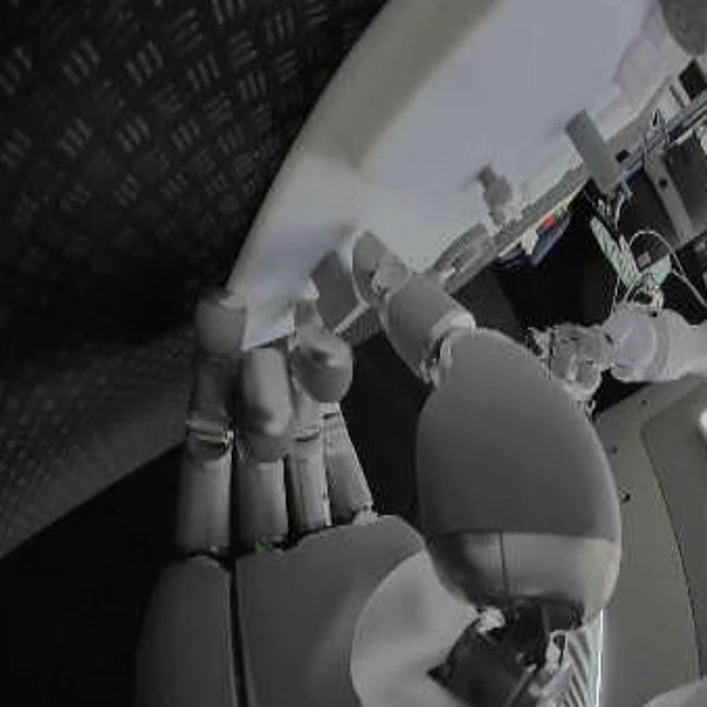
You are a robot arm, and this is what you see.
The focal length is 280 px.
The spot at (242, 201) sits 7.9 cm from the camera.
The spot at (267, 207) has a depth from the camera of 8.2 cm.
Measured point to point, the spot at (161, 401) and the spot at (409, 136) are 16.2 cm apart.
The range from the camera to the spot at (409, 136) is 6.4 cm.
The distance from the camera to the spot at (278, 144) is 7.0 cm.
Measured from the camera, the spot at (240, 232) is 8.9 cm away.
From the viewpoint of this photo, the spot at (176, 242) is 7.4 cm away.
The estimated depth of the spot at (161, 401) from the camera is 14.2 cm.
